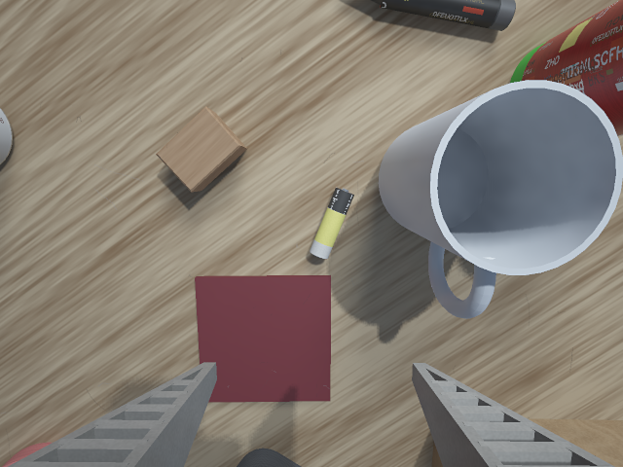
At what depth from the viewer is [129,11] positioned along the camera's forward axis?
0.24 metres

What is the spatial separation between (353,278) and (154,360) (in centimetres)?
16.7

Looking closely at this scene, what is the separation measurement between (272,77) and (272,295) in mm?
155

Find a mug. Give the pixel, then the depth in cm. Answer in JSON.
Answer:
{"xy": [505, 184], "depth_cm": 23.5}

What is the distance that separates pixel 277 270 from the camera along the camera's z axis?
0.890 feet

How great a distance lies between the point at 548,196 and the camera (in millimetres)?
192

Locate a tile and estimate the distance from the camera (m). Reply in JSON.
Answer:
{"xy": [266, 337], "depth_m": 0.274}

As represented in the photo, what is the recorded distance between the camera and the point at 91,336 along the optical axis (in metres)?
0.28

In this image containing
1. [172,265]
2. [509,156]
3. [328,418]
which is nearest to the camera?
[509,156]

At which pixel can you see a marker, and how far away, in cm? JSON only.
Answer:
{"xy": [458, 11], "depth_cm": 23.0}

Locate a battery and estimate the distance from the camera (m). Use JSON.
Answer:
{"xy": [331, 223], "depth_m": 0.251}

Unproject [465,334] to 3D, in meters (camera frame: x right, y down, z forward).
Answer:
(0.120, 0.078, 0.281)

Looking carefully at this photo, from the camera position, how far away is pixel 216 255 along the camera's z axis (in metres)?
0.27

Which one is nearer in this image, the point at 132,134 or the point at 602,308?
the point at 132,134

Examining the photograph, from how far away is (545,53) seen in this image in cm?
21.8

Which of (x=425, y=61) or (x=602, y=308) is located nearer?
(x=425, y=61)

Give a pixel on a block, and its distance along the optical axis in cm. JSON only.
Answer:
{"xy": [201, 150], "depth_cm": 23.1}

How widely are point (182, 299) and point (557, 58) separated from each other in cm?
28.7

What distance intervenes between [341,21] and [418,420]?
305 mm

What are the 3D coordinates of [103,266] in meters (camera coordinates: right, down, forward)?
(-0.154, 0.024, 0.269)

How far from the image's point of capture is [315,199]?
10.36 inches

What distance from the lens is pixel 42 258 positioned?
0.27 metres
